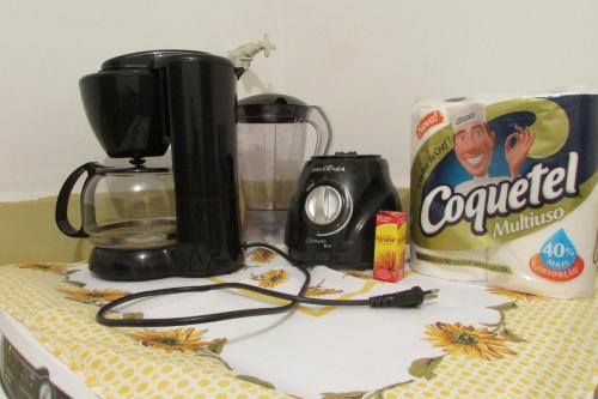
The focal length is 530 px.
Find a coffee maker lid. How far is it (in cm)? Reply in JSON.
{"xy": [154, 59], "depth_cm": 67.0}
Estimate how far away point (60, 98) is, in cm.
80.4
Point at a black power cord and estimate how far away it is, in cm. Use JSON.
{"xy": [294, 300], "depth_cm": 58.9}
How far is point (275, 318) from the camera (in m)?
0.57
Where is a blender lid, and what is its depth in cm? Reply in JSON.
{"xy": [272, 109], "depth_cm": 84.9}
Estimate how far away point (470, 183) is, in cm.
64.7
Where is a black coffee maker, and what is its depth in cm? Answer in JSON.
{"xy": [197, 149], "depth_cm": 67.4}
